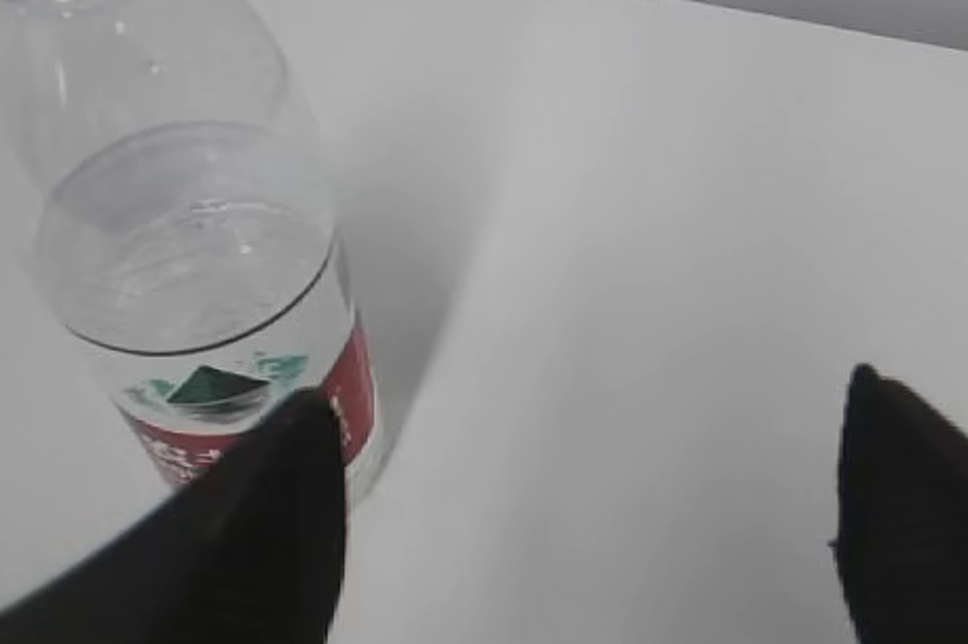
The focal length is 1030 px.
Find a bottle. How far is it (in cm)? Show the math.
Location: (168, 178)
Opposite edges: (38, 189), (297, 98)
Span in the image = √((297 − 38)² + (189 − 98)²) = 275 px
Actual span ≈ 5.1 cm
Distance = focal length × actual span ÷ span in the image = 1030 × 5.1 ÷ 275 = 19.1 cm
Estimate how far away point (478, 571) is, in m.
0.319
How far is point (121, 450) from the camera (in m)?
0.335
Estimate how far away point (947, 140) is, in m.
0.438
